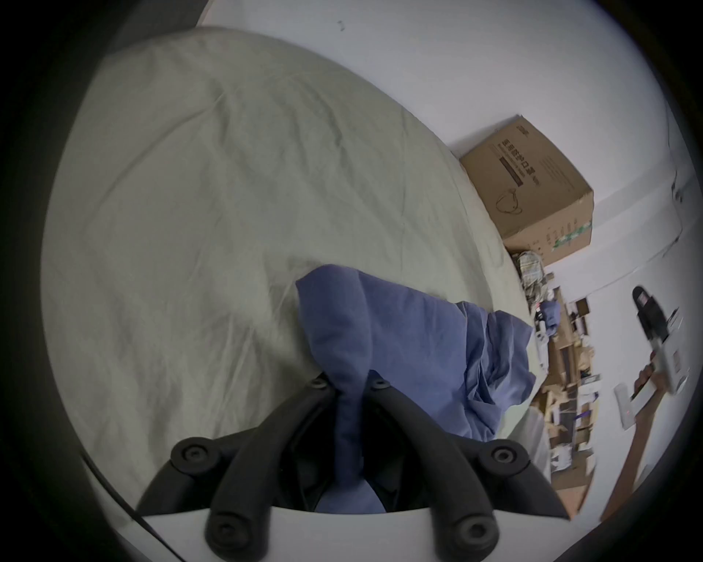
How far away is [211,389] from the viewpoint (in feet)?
0.25

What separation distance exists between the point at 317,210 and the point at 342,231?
26mm

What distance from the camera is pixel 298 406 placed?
6.9 centimetres

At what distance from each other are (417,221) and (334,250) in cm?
15.3

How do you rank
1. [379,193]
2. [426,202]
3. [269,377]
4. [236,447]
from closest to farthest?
[236,447], [269,377], [379,193], [426,202]

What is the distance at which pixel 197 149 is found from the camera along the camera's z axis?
108 mm

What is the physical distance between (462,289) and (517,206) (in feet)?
2.47

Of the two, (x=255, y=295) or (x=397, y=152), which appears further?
(x=397, y=152)

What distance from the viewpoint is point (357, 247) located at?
0.17 m

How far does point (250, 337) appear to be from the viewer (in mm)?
97

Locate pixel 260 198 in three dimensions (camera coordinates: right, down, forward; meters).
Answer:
(-0.064, -0.059, 0.130)

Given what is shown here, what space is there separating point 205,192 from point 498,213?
39.59 inches

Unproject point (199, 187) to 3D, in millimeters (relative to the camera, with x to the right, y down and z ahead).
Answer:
(-100, -62, 104)

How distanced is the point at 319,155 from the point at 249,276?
0.15m

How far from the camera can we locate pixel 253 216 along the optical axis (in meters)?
0.12

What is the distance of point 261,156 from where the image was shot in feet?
0.47

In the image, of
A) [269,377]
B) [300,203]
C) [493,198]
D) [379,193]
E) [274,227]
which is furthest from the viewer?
[493,198]

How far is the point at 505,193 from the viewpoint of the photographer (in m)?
0.71

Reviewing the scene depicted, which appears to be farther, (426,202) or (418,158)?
(418,158)

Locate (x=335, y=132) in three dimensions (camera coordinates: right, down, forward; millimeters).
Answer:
(-21, -194, 226)

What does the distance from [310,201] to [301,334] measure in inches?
4.08

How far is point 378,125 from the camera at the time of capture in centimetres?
34.0

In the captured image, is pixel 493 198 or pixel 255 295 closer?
pixel 255 295
